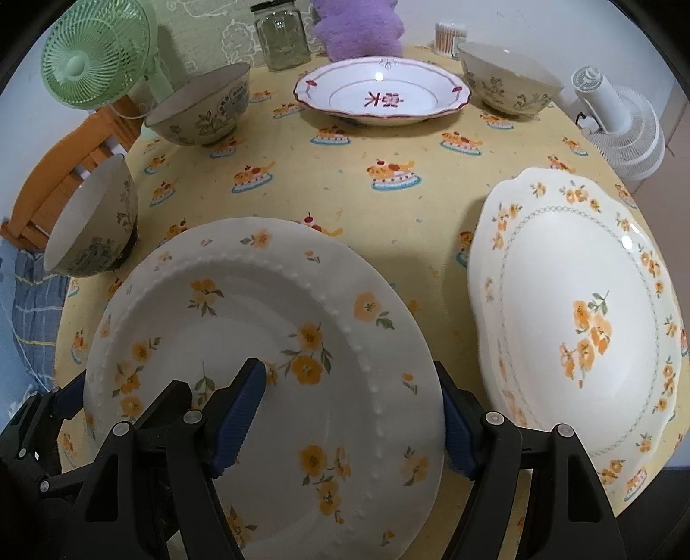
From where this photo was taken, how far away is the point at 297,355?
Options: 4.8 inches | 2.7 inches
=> 4.8 inches
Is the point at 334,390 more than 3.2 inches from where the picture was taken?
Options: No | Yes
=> Yes
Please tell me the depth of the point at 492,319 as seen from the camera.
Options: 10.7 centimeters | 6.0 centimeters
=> 10.7 centimeters
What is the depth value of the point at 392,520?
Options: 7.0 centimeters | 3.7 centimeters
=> 7.0 centimeters
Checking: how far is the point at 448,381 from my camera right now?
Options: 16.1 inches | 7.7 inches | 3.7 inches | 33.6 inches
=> 3.7 inches
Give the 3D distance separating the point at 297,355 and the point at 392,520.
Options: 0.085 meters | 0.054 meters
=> 0.085 meters
